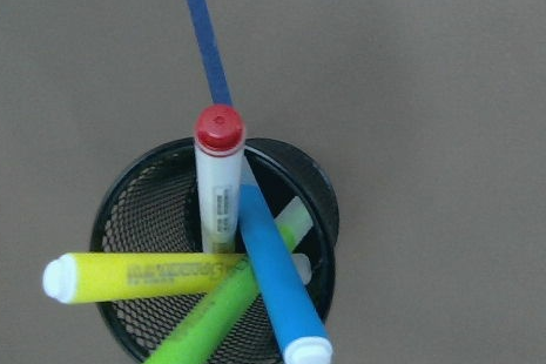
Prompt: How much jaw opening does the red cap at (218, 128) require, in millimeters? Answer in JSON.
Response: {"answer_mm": 15}

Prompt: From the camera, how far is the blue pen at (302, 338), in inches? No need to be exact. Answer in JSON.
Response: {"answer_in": 6}

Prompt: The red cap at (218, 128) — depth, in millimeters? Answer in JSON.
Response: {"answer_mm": 162}

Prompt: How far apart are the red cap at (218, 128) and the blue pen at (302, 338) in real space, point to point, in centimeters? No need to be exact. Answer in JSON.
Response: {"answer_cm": 7}

